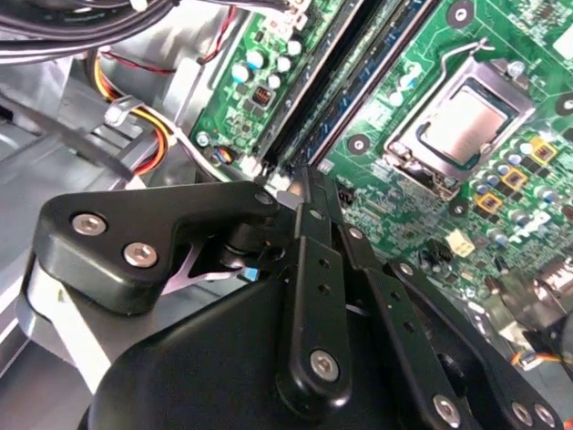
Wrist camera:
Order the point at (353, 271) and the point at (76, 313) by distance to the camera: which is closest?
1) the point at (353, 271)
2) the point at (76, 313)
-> 2
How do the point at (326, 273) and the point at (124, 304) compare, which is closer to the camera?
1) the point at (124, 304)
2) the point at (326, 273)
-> 1
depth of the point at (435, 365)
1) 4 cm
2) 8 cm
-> 2
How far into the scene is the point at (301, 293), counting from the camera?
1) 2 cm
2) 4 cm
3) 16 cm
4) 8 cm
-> 4
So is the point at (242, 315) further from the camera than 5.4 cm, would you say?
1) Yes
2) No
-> 1
